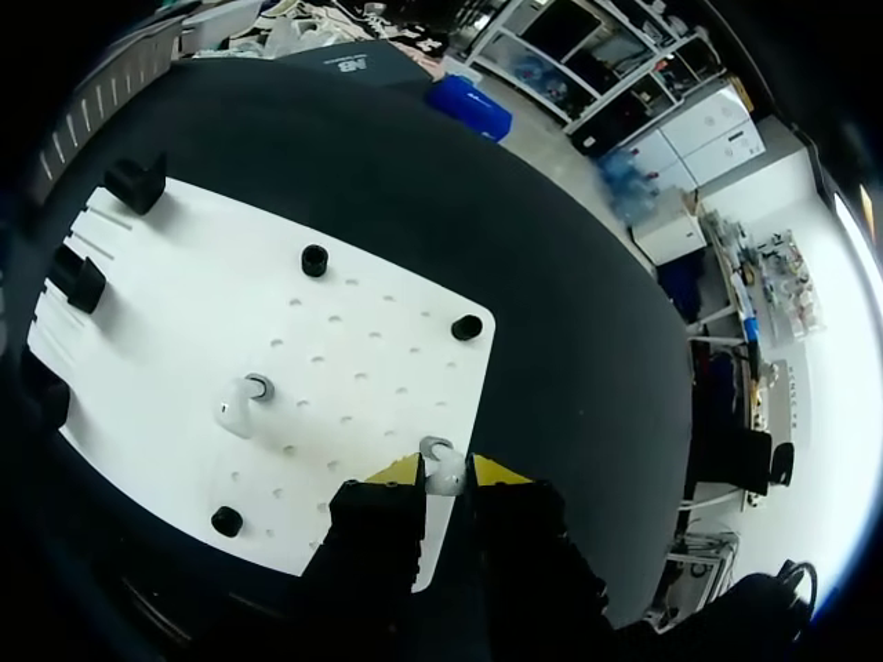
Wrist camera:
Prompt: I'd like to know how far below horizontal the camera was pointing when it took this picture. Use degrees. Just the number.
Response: 60

